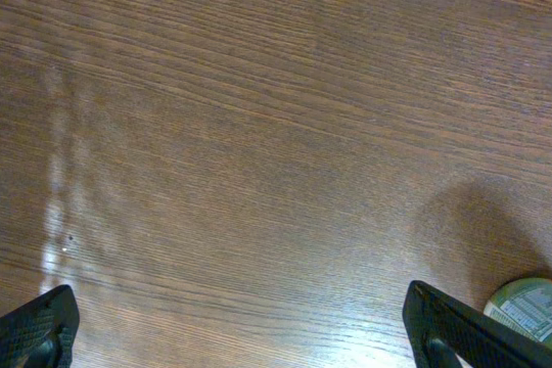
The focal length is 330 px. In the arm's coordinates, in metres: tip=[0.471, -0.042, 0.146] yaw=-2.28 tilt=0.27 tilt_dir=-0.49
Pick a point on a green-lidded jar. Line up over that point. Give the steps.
Green-lidded jar: pixel (526, 306)
Spot straight below the gripper: (254, 191)
Offset right in the image ≈ 0.189 m
Offset up in the image ≈ -0.073 m
Image right, in the arm's axes = (cos(yaw), sin(yaw)) = (cos(-2.28), sin(-2.28)) = (-0.651, -0.759)
Image up, in the arm's axes = (-sin(yaw), cos(yaw)) = (0.759, -0.651)
Move = offset right × image right + offset up × image up = 0.189 × (-0.651, -0.759) + (-0.073) × (0.759, -0.651) = (-0.178, -0.096) m
New position = tip + move = (0.471, -0.042) + (-0.178, -0.096) = (0.293, -0.138) m
Distance to move = √((-0.178)² + (-0.096)²) = 0.202 m
Lined up before moving (within 0.02 m)? 0.202 ≥ 0.02, so no
